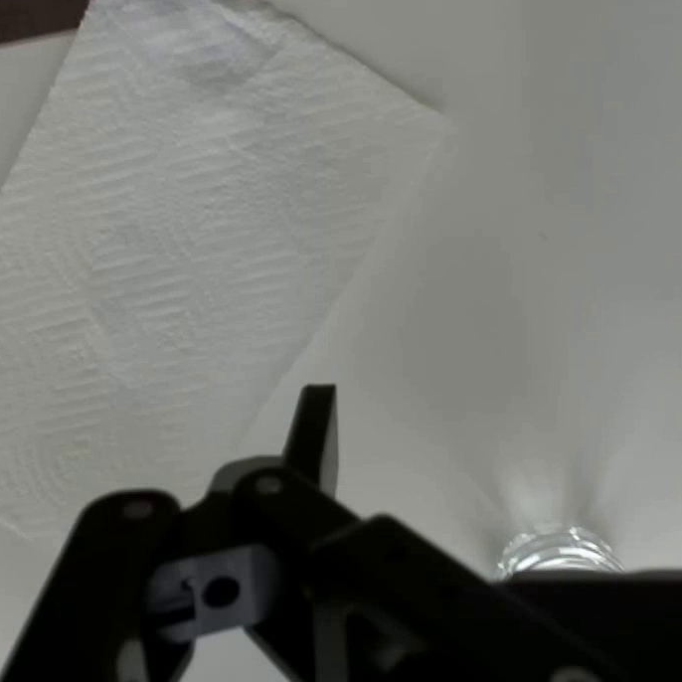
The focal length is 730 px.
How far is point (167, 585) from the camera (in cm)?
10.1
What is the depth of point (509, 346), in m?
0.34
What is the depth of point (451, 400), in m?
0.34
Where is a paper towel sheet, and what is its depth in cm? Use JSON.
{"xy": [224, 153], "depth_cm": 32.2}
